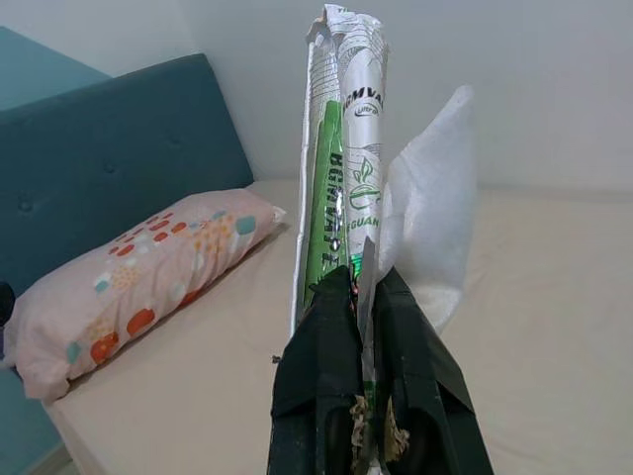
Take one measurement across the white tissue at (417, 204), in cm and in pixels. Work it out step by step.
Real size ≈ 2.2 cm
Edges: (384, 201), (472, 211)
Apparent size = √((472 − 384)² + (211 − 201)²) = 89 px
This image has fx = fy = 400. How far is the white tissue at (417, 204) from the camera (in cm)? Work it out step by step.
Distance = focal length × real size ÷ apparent size = 400 × 2.2 ÷ 89 = 9.9 cm
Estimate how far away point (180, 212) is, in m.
0.92
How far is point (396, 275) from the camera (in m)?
0.09
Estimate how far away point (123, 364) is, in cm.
76.2
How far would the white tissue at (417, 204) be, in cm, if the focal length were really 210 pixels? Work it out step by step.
Distance = focal length × real size ÷ apparent size = 210 × 2.2 ÷ 89 = 5.2 cm
